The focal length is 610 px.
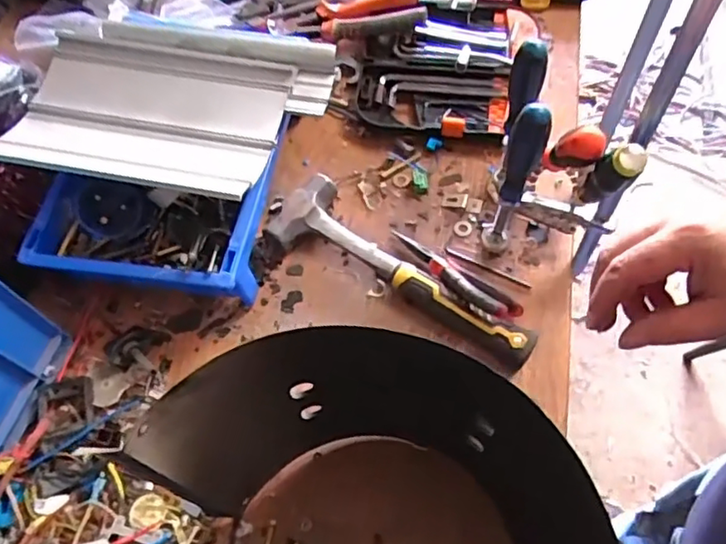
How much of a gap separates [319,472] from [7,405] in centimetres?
30.1

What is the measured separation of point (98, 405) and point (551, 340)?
1.426 feet

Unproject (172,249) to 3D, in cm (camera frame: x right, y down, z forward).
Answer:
(-18.4, -2.2, 59.8)

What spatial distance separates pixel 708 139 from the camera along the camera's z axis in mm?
1393

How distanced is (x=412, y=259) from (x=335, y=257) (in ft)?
0.27

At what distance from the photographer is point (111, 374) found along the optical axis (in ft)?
1.97

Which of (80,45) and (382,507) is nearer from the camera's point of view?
(382,507)

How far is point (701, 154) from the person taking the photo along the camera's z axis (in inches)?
53.92

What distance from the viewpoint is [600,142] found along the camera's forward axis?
47.2 centimetres

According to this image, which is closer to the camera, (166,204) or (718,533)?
(718,533)

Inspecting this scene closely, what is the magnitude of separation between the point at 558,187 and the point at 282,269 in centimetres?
31.7

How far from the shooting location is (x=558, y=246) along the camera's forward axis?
25.06 inches

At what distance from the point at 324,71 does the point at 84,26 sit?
30.8 centimetres

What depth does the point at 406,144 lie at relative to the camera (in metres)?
0.70

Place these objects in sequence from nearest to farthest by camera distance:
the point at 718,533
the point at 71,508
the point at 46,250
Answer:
the point at 718,533
the point at 71,508
the point at 46,250

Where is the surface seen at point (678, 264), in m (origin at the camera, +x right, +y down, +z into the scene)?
(0.167, -0.004, 0.316)

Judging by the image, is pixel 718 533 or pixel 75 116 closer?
pixel 718 533

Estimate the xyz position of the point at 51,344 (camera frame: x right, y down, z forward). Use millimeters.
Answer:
(-300, 70, 599)

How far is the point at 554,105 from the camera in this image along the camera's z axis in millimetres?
740

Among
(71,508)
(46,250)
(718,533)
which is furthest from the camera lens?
(46,250)

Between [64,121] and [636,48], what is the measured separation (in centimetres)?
52.7

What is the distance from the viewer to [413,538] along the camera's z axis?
0.52 m

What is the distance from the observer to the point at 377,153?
699 mm
